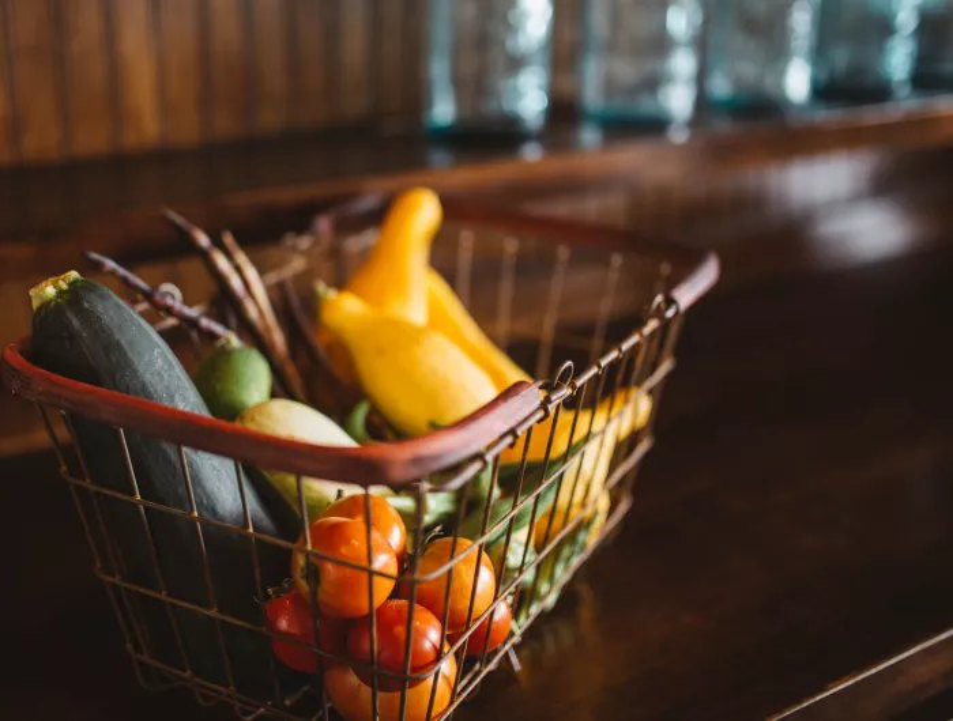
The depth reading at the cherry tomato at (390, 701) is 28 inches.
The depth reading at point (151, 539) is 29 inches.
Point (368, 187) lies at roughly 40 inches from the camera.
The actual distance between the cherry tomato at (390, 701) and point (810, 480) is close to 17 inches.
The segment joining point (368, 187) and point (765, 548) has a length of 14 inches.
